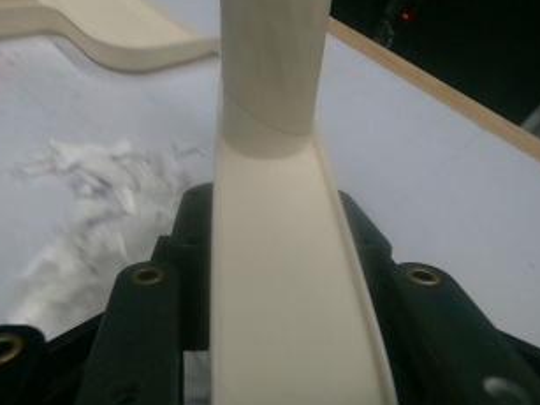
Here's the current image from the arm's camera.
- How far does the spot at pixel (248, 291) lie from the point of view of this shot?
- 0.073 m
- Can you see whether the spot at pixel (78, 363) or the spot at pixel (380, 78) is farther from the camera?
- the spot at pixel (380, 78)
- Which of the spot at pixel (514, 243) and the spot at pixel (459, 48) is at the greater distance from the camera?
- the spot at pixel (459, 48)
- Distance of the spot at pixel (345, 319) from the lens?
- 0.070 m
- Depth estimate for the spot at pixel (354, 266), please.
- 0.078 m
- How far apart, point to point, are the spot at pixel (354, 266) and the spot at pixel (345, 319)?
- 0.012 m
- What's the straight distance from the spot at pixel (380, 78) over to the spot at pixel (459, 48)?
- 1.497 m
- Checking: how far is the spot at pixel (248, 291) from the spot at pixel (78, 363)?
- 0.033 m
